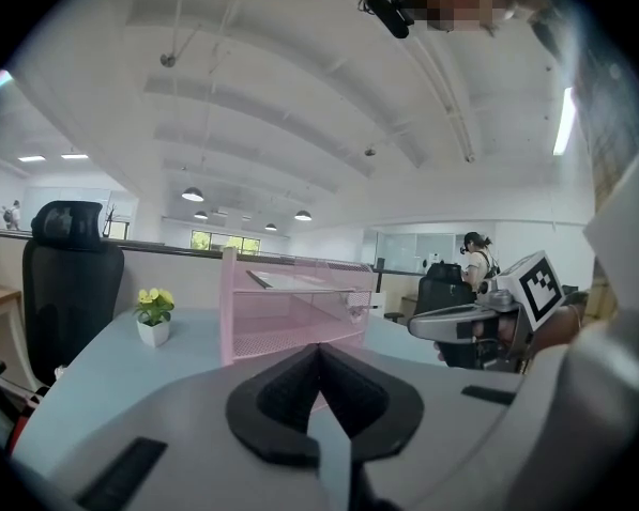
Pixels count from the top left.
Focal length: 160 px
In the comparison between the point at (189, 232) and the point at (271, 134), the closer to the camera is the point at (271, 134).
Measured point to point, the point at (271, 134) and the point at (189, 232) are 15 ft apart.
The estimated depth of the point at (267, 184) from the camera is 16 ft.
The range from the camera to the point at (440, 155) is 9 ft.
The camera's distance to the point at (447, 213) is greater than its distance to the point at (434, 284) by 5 ft.
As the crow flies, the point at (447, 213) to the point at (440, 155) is 4 ft.
